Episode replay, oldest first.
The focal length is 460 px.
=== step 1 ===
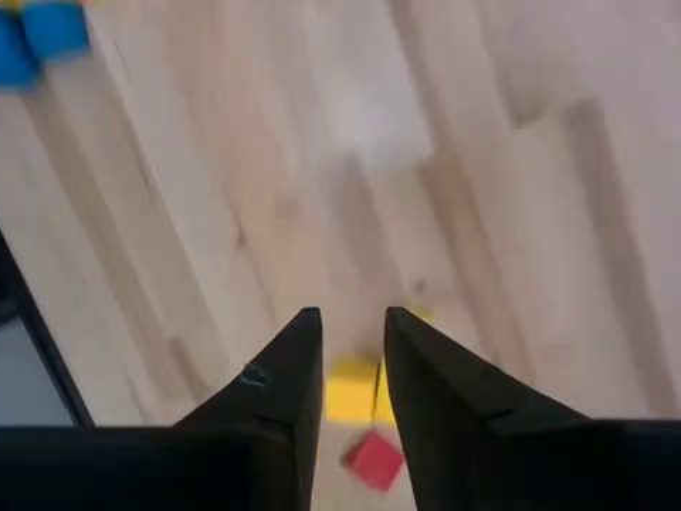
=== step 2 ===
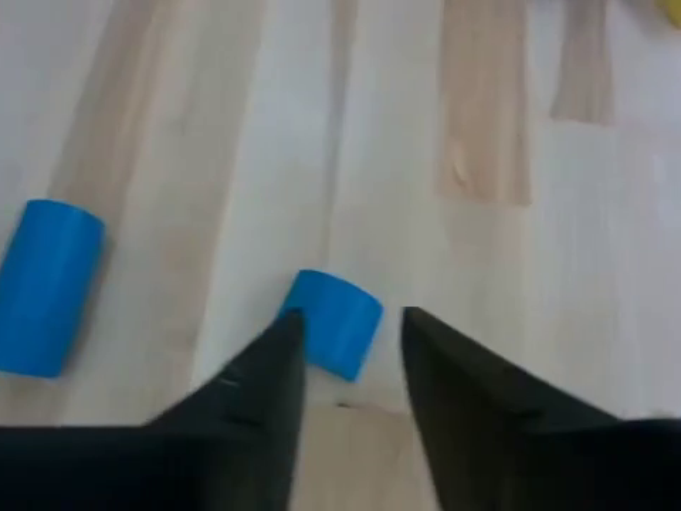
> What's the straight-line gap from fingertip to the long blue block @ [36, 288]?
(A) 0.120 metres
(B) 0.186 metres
(A)
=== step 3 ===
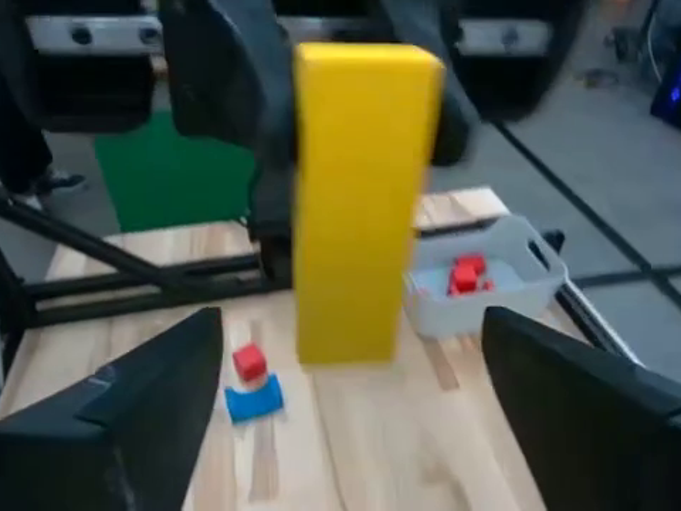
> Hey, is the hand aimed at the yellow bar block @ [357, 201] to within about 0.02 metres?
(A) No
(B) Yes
(A)
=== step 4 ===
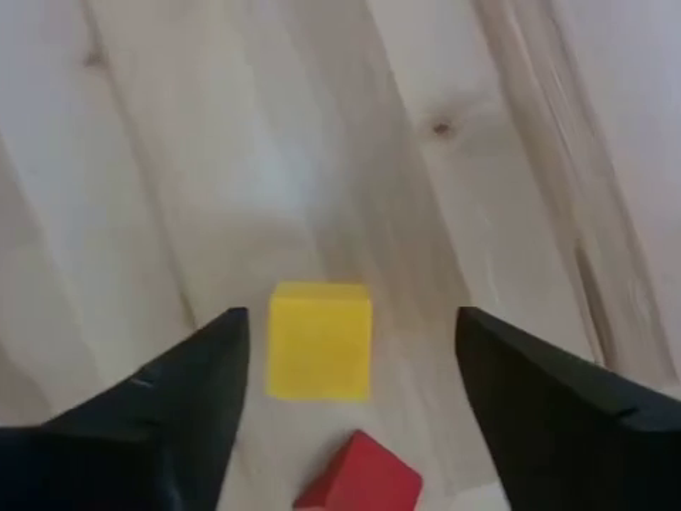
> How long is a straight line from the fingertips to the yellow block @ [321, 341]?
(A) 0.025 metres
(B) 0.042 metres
(A)
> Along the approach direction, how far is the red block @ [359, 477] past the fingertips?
0.020 metres.
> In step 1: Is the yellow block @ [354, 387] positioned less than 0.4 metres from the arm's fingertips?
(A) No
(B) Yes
(B)
